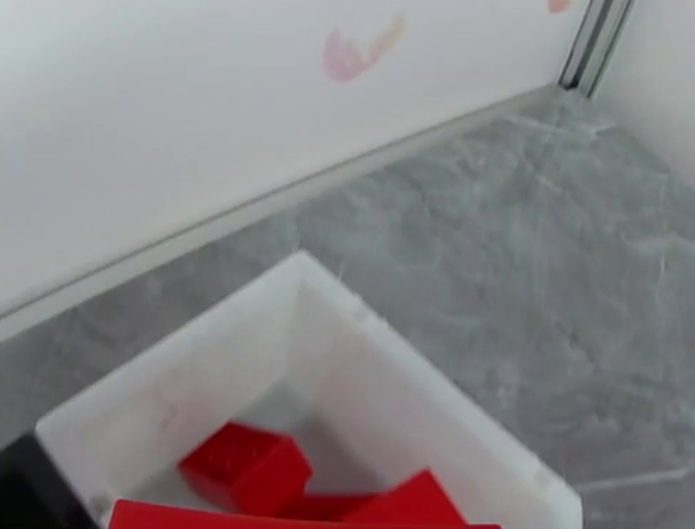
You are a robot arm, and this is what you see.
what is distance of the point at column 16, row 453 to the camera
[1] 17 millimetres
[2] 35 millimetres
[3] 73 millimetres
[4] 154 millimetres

[4] 154 millimetres

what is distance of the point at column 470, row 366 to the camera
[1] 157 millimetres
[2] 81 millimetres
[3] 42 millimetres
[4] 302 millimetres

[4] 302 millimetres

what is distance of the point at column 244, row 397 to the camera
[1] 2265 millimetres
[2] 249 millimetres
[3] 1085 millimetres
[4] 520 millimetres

[2] 249 millimetres

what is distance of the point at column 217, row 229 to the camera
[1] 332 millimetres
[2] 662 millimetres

[1] 332 millimetres

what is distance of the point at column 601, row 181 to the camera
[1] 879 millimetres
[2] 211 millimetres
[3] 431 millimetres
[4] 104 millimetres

[3] 431 millimetres

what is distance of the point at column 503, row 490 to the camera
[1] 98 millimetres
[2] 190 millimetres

[2] 190 millimetres

